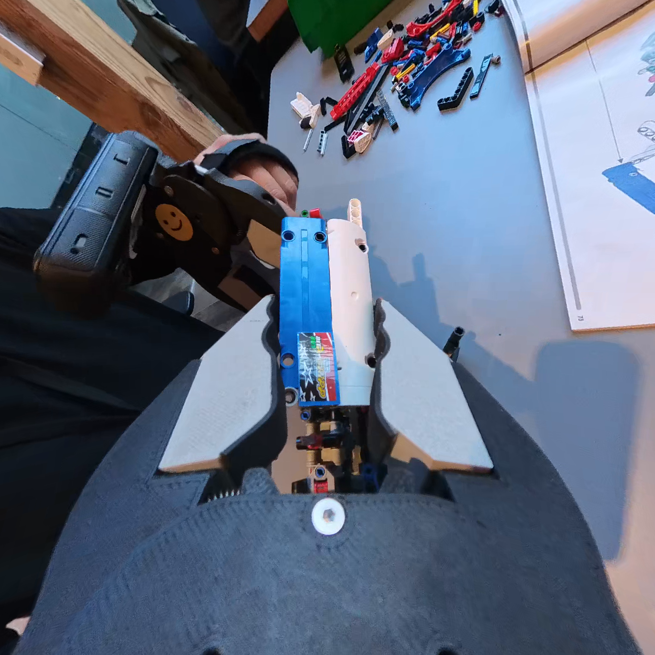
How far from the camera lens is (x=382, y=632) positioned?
38 mm

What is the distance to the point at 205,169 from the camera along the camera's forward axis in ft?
0.564

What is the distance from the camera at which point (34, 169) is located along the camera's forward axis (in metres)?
1.755

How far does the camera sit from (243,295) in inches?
8.76

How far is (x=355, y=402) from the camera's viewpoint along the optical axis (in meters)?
0.116

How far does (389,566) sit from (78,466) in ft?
1.321

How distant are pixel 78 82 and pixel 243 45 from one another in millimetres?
610

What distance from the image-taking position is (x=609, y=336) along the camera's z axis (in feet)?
0.555

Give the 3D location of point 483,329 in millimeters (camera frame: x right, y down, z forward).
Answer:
(122, 2, 214)

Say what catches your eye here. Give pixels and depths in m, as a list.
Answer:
- open instruction booklet [602,177]: 0.193 m
- white panel [349,283]: 0.136 m
- blue panel [305,283]: 0.132 m

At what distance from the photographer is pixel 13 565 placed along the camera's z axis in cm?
25.0

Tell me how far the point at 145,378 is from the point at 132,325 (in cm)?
8.3

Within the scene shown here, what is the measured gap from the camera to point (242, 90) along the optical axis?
1244 millimetres

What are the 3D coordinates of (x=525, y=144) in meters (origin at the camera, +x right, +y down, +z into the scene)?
(0.170, -0.157, 0.236)

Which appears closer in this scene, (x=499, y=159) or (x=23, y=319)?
(x=499, y=159)

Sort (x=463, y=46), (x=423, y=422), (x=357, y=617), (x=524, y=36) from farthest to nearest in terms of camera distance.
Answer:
(x=463, y=46)
(x=524, y=36)
(x=423, y=422)
(x=357, y=617)

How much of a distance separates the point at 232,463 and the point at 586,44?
38.6 cm

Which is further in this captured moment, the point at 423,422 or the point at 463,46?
the point at 463,46
